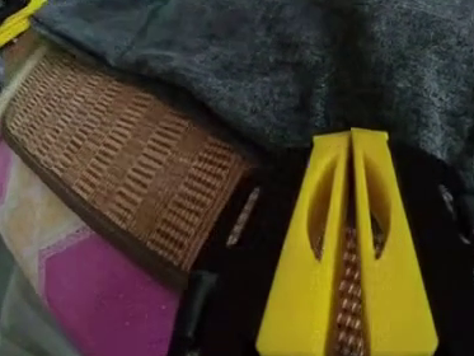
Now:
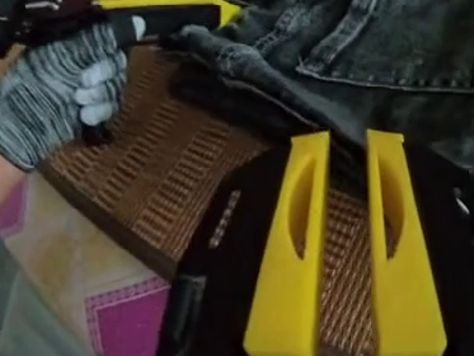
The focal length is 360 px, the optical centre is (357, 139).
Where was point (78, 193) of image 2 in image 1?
[42, 167]
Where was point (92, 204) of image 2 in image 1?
[50, 173]
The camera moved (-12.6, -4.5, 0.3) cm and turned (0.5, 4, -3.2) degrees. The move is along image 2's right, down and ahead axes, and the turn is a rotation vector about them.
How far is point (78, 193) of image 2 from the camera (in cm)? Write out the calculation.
Same point in image 1: (42, 167)
Lens distortion: too large to triangulate
Depth: about 33.3 cm
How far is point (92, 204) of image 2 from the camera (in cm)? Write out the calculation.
Same point in image 1: (50, 173)
Lens distortion: too large to triangulate
Depth: about 32.3 cm
